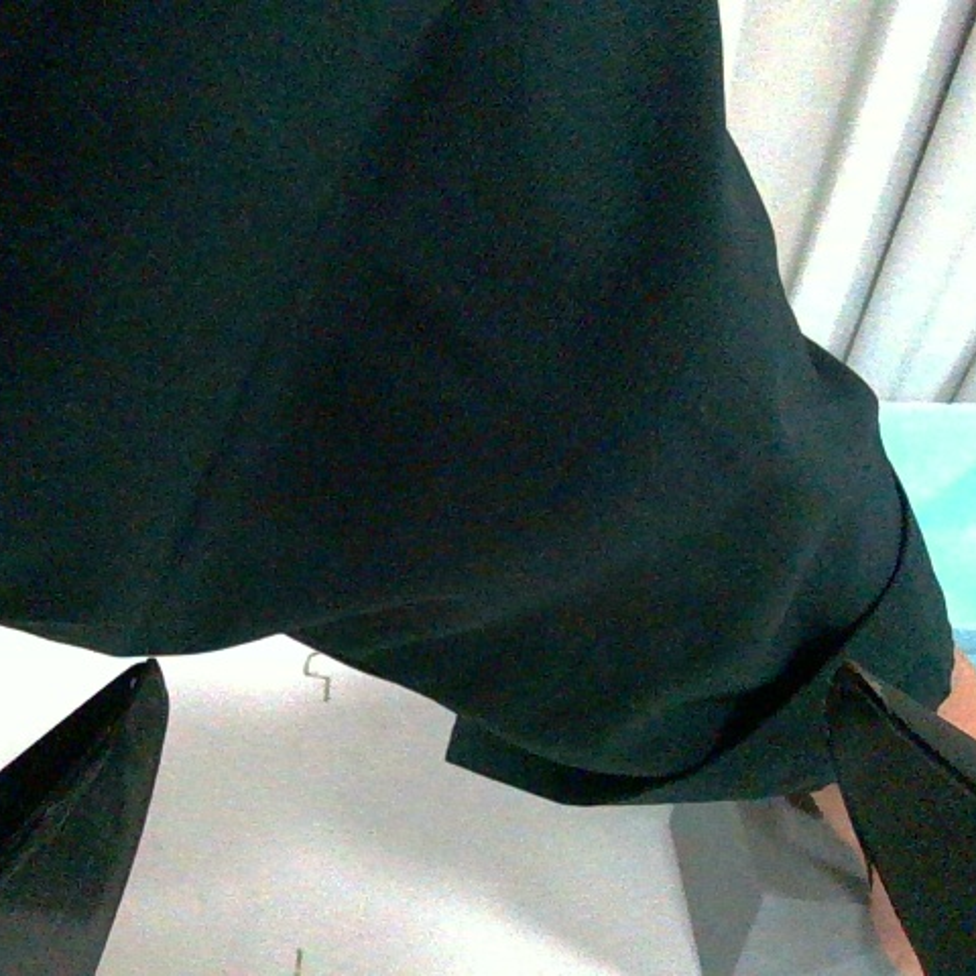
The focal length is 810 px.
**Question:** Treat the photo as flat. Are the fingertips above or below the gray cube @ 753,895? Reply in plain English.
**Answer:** The fingertips appear above the gray cube @ 753,895 in the photo.

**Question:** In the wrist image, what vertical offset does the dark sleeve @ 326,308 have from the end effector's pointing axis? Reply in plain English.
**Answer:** Offset is 0.045 m up.

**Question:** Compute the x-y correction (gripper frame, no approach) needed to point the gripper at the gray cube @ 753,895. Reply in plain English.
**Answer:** It's 0.113 m right and 0.192 m down in the gripper's frame.

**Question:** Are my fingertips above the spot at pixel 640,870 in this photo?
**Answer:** Yes.

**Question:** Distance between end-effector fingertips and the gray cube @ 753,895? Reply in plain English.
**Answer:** Approximately 0.243 m.

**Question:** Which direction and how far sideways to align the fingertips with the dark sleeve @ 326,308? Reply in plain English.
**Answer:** 0.017 m left, approximately.

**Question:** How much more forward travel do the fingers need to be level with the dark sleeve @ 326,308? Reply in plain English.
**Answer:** Estimated 0.005 m.

